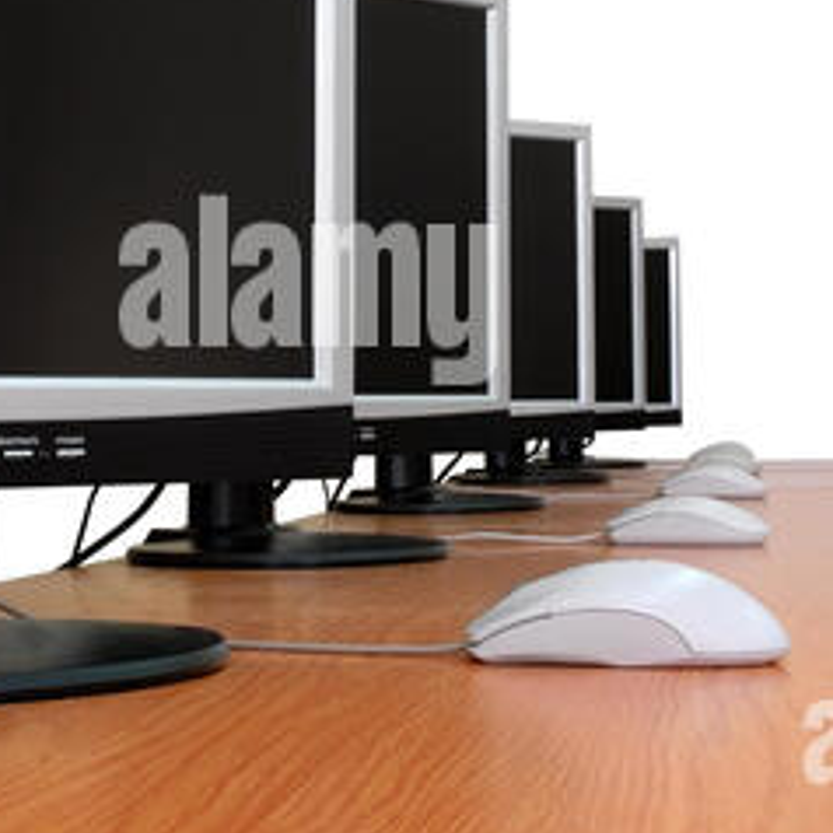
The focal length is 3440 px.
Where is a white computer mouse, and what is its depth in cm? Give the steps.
Pixel: (631, 621)
Edges: (477, 621), (782, 628)
Apparent span = √((782 − 477)² + (628 − 621)²) = 305 px
Real span ≈ 13.5 cm
Distance = focal length × real span ÷ apparent span = 3440 × 13.5 ÷ 305 = 152.3 cm
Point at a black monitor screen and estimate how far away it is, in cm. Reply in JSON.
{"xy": [421, 162], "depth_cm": 238.0}
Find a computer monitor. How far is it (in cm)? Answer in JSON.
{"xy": [428, 232], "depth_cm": 238.0}
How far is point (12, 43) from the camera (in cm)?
155.5
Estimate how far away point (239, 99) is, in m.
1.650
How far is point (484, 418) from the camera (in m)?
2.428
